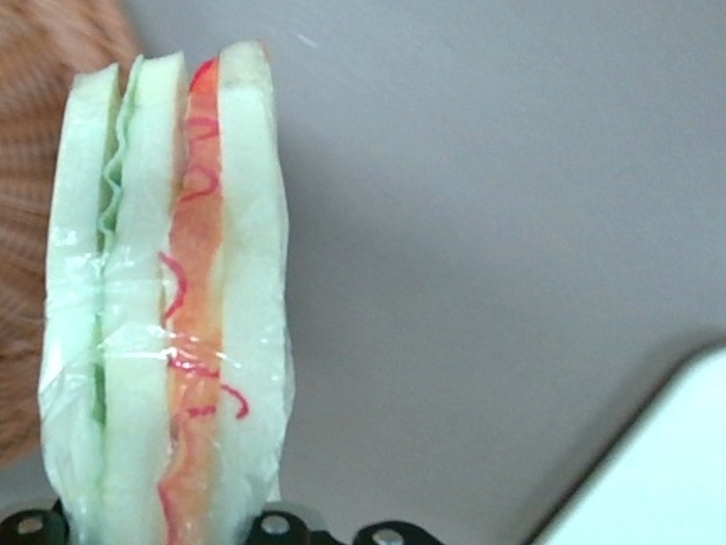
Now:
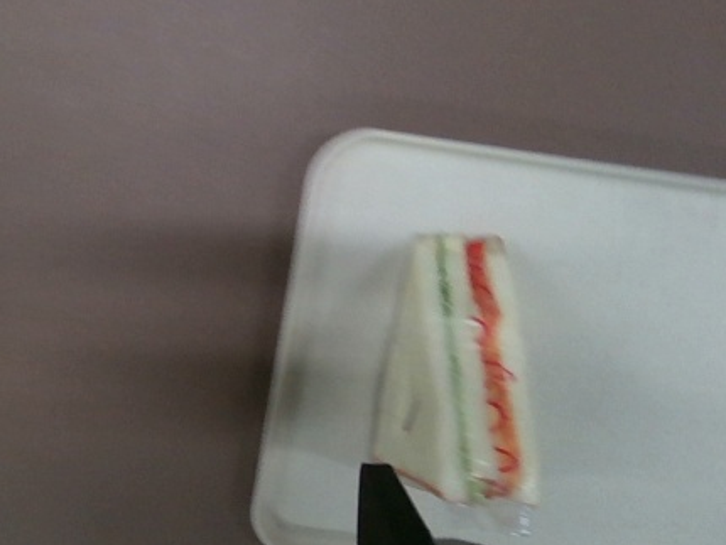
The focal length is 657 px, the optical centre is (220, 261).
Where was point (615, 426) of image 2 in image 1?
out of view
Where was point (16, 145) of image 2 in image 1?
[395, 226]
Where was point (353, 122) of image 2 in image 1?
out of view
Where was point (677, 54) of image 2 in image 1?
out of view
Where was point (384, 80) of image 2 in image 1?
out of view
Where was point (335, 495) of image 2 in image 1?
out of view
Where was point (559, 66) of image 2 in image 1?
out of view
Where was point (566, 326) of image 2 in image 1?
out of view
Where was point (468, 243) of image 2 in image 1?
out of view
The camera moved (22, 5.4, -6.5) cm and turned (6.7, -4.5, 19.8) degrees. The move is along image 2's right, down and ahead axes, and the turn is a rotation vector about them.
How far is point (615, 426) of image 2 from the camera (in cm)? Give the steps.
Same point in image 1: out of view, so can't triangulate
Depth ≈ 39.2 cm
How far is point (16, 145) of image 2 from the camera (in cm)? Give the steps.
Same point in image 1: (395, 226)
Lens distortion: small
Corrected for the turn = (395, 226) rotated by (-6.7, 4.5, -19.8) degrees = (440, 234)
Disparity in x = 440 − 16 = 424 px
Pixels from centre = 440 − 220 = 220 px
Depth = (focal length × move right − pixels from centre × move ahead) / disparity = (657 × 22 − 220 × (-6.5)) / 424 = (14454 − (-1430)) / 424 = 15884 / 424 = 37.5 cm
